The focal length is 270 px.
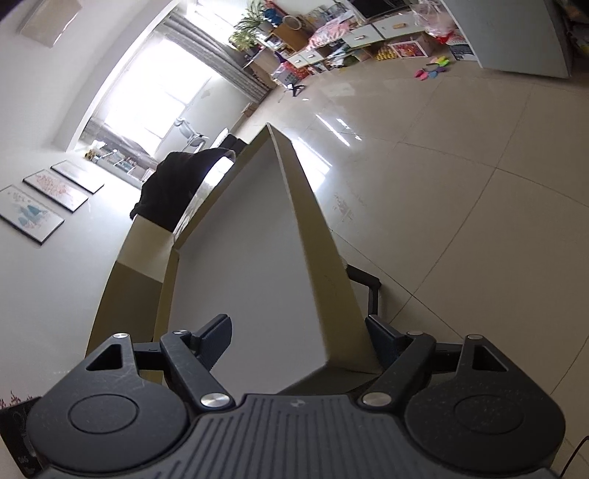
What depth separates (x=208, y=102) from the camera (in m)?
4.085

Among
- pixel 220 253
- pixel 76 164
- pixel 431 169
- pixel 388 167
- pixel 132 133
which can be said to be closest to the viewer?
pixel 220 253

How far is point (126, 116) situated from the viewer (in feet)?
11.843

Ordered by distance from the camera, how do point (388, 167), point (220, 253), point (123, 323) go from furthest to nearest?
point (388, 167) → point (123, 323) → point (220, 253)

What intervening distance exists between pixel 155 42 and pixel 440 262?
5.115 meters

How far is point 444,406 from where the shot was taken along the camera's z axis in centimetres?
5.3

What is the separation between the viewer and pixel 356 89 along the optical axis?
191.3 centimetres

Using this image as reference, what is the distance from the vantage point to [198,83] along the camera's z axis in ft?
12.607

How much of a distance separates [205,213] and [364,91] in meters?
2.001

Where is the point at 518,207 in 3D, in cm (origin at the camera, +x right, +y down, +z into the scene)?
(73.4, -15.8, 68.9)

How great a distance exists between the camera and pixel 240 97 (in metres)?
4.232

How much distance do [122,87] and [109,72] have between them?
3.421ft

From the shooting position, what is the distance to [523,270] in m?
0.613

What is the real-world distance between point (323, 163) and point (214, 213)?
156.5 cm

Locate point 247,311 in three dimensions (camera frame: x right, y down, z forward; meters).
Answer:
(-0.035, 0.039, 0.186)

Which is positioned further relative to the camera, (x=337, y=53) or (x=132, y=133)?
(x=132, y=133)

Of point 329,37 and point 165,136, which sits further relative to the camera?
point 165,136

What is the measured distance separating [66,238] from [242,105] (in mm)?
3825

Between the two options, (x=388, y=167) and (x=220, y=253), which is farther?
(x=388, y=167)

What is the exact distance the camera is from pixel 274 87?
4.113m

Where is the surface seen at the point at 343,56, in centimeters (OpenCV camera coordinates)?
(42.4, -182.8, 203.1)

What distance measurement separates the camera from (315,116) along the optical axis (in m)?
2.267

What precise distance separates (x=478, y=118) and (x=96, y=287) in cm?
236.8
